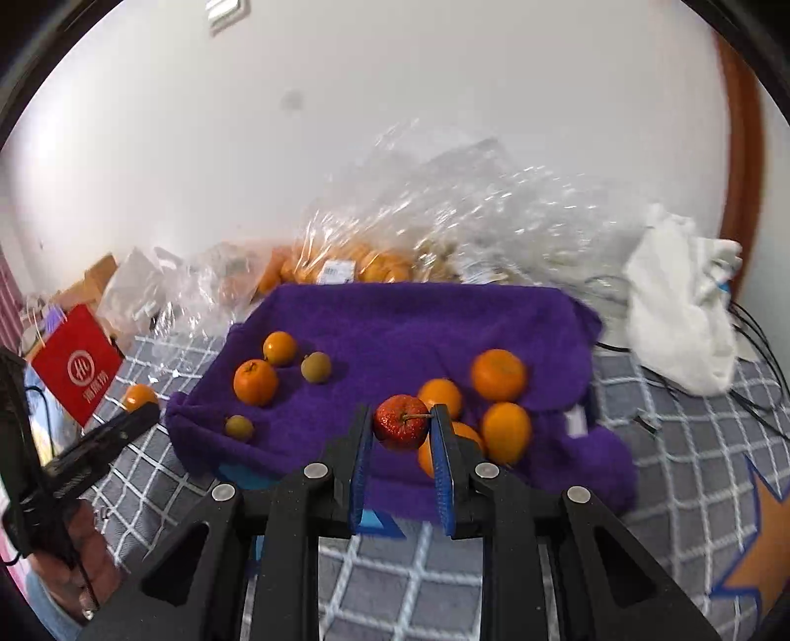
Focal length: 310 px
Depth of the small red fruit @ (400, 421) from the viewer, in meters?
around 0.103m
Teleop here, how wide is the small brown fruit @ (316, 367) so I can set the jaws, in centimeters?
around 2.7cm
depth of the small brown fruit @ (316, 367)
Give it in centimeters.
around 25.5cm
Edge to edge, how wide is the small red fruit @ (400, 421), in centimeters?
around 2.0cm
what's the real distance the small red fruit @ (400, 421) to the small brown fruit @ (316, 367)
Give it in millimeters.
around 169mm
